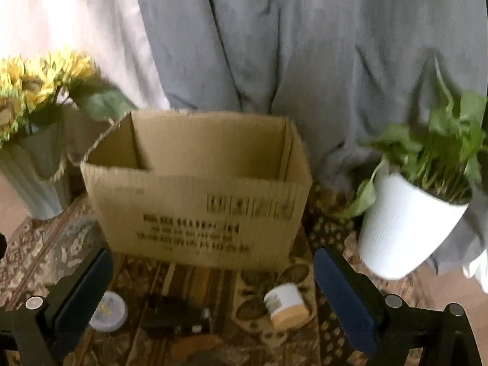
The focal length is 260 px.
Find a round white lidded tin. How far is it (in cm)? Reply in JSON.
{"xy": [109, 311], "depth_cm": 23.7}
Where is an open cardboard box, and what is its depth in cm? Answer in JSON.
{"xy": [196, 197], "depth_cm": 23.7}
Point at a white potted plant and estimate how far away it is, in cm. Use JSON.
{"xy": [413, 205], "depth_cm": 20.8}
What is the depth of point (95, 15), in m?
0.306
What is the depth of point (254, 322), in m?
0.250
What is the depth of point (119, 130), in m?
0.322
